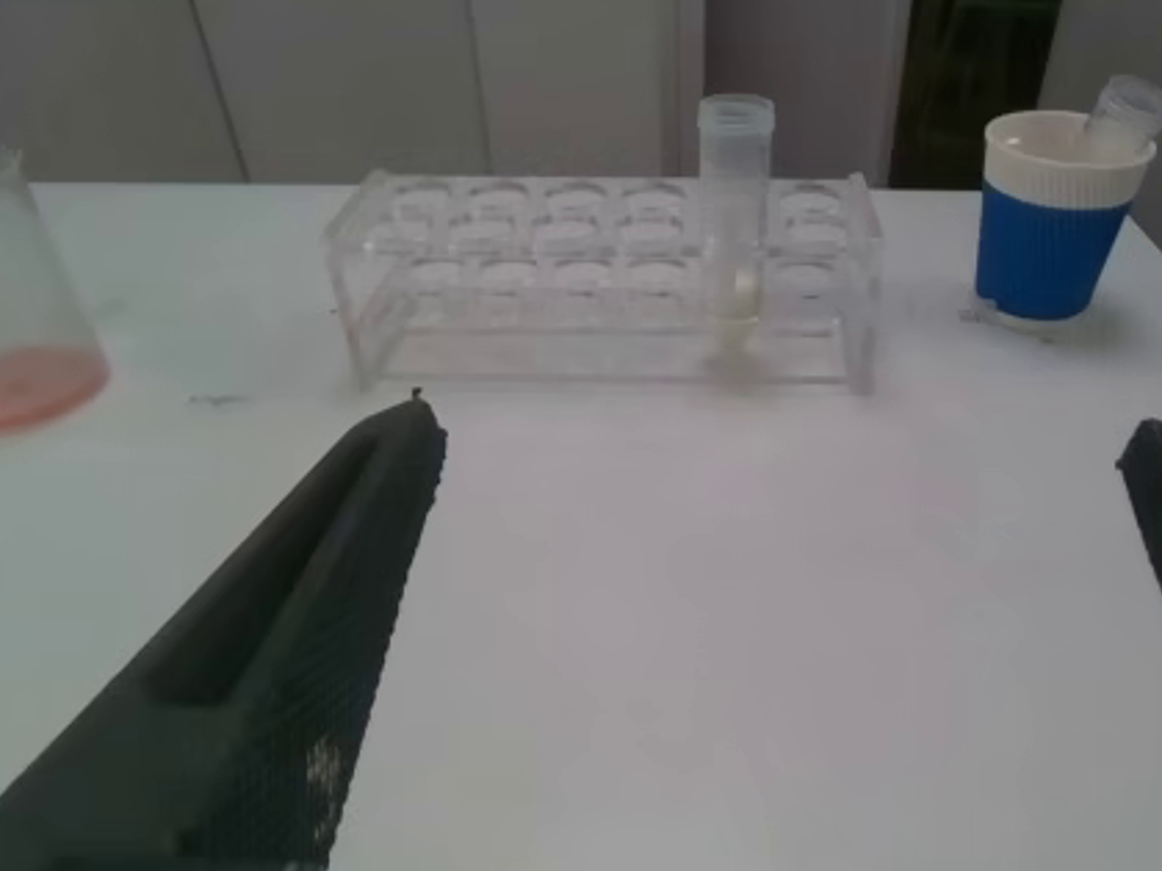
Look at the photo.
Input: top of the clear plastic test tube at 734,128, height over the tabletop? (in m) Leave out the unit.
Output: 0.116
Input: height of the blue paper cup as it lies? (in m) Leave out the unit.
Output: 0.089
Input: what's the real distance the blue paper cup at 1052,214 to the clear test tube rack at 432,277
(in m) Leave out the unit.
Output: 0.284
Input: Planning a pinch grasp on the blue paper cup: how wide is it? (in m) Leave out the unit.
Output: 0.065
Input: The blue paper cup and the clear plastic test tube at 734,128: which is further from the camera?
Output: blue paper cup
